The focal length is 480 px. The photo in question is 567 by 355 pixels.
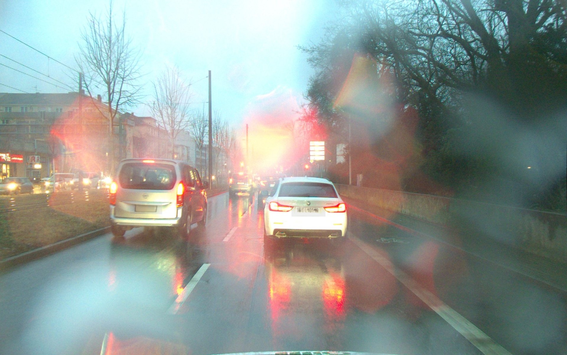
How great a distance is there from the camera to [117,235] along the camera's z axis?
10.3m

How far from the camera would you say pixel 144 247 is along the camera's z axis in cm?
1026

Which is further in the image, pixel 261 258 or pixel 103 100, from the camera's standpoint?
pixel 103 100

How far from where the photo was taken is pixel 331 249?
9.73m

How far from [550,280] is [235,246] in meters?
5.68

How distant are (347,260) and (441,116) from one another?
12283mm

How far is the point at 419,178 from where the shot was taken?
20821 millimetres

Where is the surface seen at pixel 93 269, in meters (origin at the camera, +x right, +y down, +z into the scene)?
(-4.09, 1.89, 10.04)

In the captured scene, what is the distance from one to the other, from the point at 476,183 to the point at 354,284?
24.6 feet

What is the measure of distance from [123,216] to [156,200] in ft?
2.52

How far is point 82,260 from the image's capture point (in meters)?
9.98

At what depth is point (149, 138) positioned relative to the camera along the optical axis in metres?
10.5

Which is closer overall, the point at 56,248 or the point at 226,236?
the point at 56,248

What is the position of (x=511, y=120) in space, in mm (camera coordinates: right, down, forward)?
(5972, -1380, 12761)

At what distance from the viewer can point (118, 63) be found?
55.4 feet

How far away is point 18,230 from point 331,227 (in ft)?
25.8

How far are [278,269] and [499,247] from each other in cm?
476

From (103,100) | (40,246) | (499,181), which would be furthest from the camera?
(103,100)

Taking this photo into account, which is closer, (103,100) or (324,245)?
(324,245)

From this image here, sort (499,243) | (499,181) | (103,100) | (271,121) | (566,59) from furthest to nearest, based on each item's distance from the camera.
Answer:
(271,121)
(103,100)
(499,181)
(566,59)
(499,243)

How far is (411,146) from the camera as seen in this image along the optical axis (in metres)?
20.7

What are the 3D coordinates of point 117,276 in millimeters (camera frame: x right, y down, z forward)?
(-3634, 2068, 10168)

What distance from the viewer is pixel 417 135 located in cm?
2106
